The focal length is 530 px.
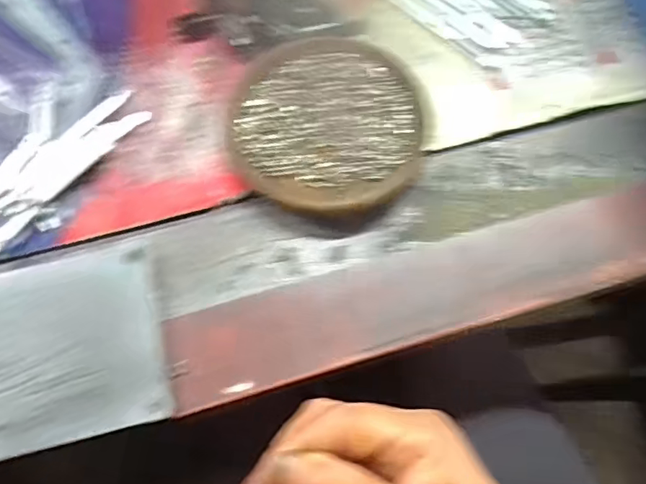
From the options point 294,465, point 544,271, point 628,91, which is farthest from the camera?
point 628,91

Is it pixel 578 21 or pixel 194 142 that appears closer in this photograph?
pixel 194 142

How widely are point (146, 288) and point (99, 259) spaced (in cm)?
3.1

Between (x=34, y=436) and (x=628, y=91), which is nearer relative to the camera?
(x=34, y=436)

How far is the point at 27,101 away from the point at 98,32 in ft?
0.213

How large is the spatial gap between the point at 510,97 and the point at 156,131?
0.215 metres

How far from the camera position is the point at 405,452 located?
0.212 meters

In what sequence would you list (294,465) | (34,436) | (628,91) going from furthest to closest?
1. (628,91)
2. (34,436)
3. (294,465)

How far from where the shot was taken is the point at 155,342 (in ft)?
0.884

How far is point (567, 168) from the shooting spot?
31.3cm

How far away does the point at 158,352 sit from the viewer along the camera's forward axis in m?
0.268

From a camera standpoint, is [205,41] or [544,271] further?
[205,41]

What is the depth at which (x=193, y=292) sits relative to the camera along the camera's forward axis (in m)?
0.283

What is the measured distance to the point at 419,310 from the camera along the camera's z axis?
0.278m

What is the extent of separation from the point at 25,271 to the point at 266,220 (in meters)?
0.133

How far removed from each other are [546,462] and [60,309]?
0.354 metres

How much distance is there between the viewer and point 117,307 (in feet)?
0.905

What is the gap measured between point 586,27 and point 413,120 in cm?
14.1

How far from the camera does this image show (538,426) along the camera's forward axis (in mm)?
407

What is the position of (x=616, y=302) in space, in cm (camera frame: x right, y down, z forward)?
(49.7, 10.2, 90.9)

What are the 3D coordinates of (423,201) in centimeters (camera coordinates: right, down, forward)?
(5.7, -2.3, 30.5)

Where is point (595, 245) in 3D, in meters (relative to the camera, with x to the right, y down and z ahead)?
(0.150, 0.002, 0.296)

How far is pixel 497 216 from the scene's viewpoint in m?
0.303
